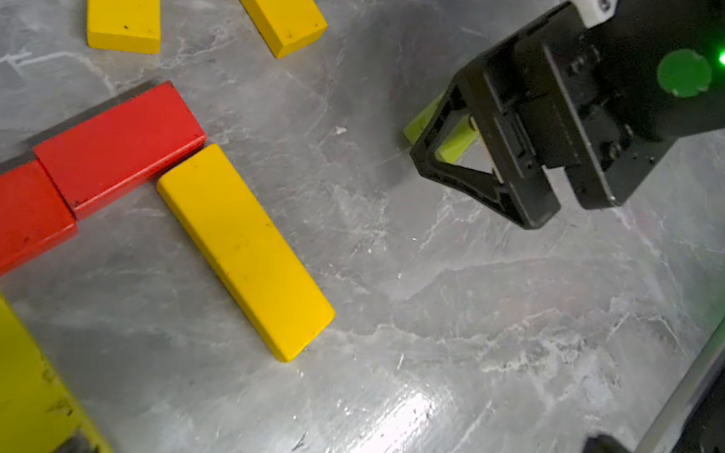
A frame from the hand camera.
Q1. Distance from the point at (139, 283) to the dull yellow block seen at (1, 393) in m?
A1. 0.056 metres

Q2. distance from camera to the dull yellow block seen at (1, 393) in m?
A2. 0.169 metres

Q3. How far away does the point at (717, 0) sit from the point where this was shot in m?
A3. 0.139 metres

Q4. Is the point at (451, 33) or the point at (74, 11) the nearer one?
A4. The point at (74, 11)

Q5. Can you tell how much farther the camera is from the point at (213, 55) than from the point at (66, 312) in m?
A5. 0.045 metres

